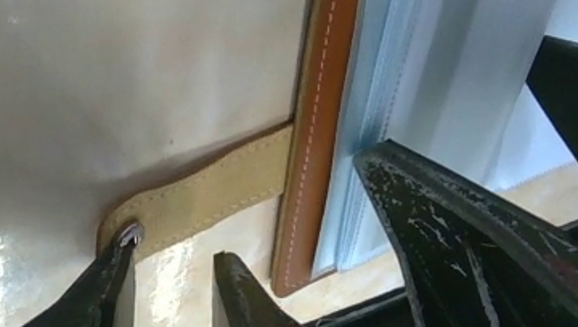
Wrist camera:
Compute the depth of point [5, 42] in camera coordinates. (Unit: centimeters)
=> 10.7 centimeters
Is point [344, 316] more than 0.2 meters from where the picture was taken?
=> yep
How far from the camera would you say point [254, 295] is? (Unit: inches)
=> 4.4 inches
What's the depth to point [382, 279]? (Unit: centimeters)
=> 25.9 centimeters
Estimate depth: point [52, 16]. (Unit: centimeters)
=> 11.0 centimeters
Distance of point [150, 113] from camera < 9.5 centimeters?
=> nope
